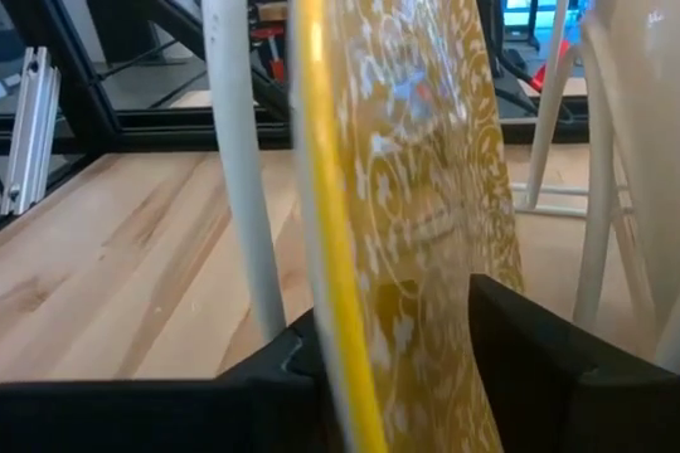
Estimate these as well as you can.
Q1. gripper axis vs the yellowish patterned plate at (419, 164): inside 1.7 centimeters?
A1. No

